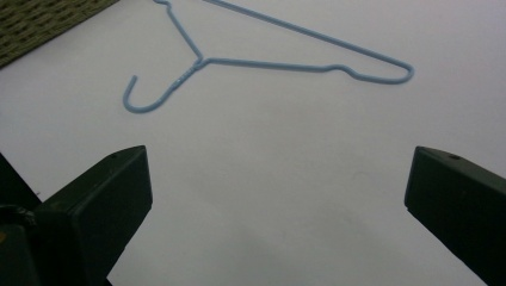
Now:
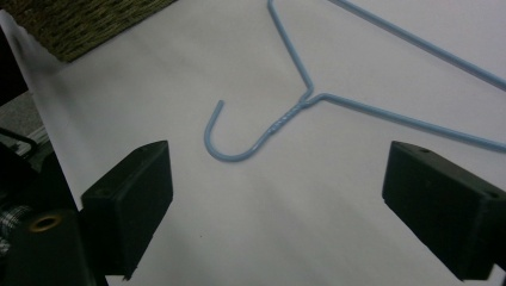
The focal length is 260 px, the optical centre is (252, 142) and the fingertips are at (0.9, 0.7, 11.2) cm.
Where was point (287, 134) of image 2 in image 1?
[185, 88]
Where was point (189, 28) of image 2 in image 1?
[104, 32]
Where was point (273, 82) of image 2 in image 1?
[173, 57]
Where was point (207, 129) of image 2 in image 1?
[125, 95]
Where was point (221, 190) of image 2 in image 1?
[137, 131]
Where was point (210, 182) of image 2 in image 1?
[128, 128]
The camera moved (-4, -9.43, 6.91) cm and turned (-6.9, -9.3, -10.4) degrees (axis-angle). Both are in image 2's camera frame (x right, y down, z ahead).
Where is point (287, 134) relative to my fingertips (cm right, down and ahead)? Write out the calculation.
Same point in image 1: (185, 88)
Lens distortion: small
With the camera's turn undone = (185, 88) rotated by (6.9, 9.3, 10.4) degrees = (241, 49)
Disparity in y = 49 − 134 = -85 px
Pixels from centre = 49 − 142 = -93 px
Depth = (focal length × move down − pixels from centre × move ahead) ÷ disparity = (260 × (-9.43) − (-93) × 6.91) ÷ (-85) = (-2451.8 − (-642.63)) ÷ (-85) = -1809.17 ÷ (-85) = 21.3 cm
Right of the camera = (x − centre x) × depth ÷ focal length = (287 − 252) × 21.3 ÷ 260 = 2.9 cm
Down from the camera = (y − centre y) × depth ÷ focal length = (134 − 142) × 21.3 ÷ 260 = -0.7 cm
From the fingertips = (right, down, depth) − fingertips = (2.9, -0.7, 21.3) − (0.9, 0.7, 11.2) = (2.0, -1.4, 10.1) cm
Between the fingers? no
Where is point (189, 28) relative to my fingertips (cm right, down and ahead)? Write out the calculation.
Same point in image 1: (104, 32)
Lens distortion: small
With the camera's turn undone = (104, 32) rotated by (6.9, 9.3, 10.4) degrees = (172, -19)
Disparity in y = -19 − 28 = -47 px
Pixels from centre = -19 − 142 = -161 px
Depth = (focal length × move down − pixels from centre × move ahead) ÷ disparity = (260 × (-9.43) − (-161) × 6.91) ÷ (-47) = (-2451.8 − (-1112.51)) ÷ (-47) = -1339.29 ÷ (-47) = 28.5 cm
Right of the camera ≈ -7.0 cm
Down from the camera ≈ -12.7 cm
From the fingertips = (right, down, depth) − fingertips = (-7.0, -12.7, 28.5) − (0.9, 0.7, 11.2) = (-7.9, -13.4, 17.3) cm
Between the fingers? no
